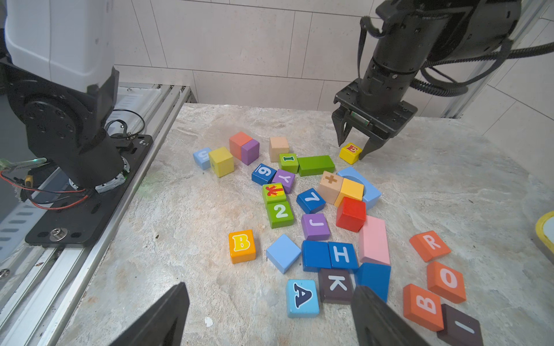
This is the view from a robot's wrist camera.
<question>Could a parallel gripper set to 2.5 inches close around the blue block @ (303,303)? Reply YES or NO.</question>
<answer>YES</answer>
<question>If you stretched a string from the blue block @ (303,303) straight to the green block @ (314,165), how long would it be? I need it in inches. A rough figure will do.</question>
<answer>approximately 8 inches</answer>
